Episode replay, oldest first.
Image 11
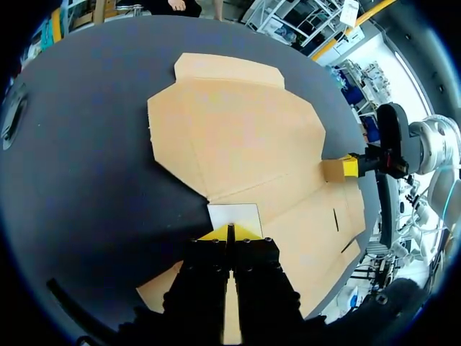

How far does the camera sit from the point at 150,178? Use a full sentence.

The point at 150,178 has a depth from the camera of 4.4 inches.

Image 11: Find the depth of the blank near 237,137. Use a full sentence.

From where the picture was taken, the blank near 237,137 is about 6.1 inches away.

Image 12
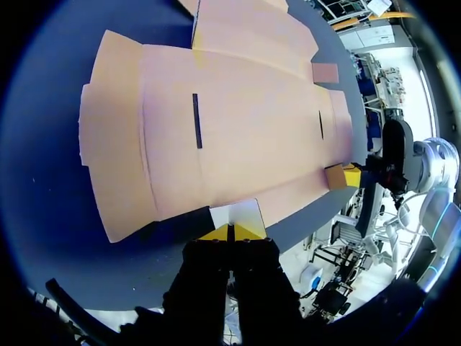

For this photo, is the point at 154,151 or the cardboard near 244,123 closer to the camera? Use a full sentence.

When the point at 154,151 and the cardboard near 244,123 are compared by distance to the camera, the closer is the point at 154,151.

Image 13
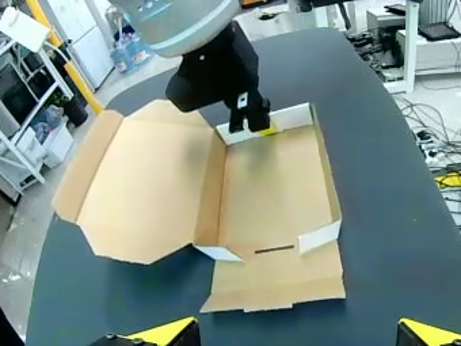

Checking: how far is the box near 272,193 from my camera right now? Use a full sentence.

The z-distance from the camera to the box near 272,193 is 13.6 inches.

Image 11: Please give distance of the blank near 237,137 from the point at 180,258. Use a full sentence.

Going straight from the blank near 237,137 to the point at 180,258 covers 5.0 inches.

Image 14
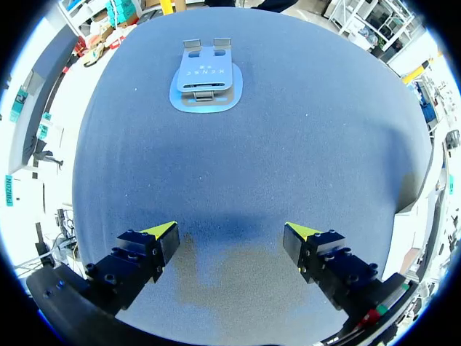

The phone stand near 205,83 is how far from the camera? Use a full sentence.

The estimated depth of the phone stand near 205,83 from the camera is 5.2 inches.

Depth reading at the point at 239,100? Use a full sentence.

The point at 239,100 has a depth from the camera of 5.9 inches.

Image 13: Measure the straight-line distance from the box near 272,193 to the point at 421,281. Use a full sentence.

Measured point to point, the box near 272,193 and the point at 421,281 are 7.8 inches apart.

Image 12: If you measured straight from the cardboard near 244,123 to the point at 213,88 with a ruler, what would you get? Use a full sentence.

The direct distance between the cardboard near 244,123 and the point at 213,88 works out to 1.6 inches.

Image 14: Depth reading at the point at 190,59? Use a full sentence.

Relative to the camera, the point at 190,59 sits at a depth of 5.4 inches.

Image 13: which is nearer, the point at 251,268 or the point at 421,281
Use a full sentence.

Of the point at 251,268 and the point at 421,281, nearest the camera position is the point at 421,281.

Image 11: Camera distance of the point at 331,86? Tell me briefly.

The point at 331,86 sits 16.4 inches from the camera.

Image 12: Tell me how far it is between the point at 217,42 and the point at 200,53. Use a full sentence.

Between the point at 217,42 and the point at 200,53, the distance is 1.0 inches.

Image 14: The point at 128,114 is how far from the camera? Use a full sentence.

Measured from the camera, the point at 128,114 is 5.7 inches away.

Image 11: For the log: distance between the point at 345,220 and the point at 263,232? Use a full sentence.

The straight-line distance between the point at 345,220 and the point at 263,232 is 7.7 inches.

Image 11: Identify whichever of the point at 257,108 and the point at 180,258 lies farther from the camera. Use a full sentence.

Of the point at 257,108 and the point at 180,258, the camera is farther from the point at 257,108.

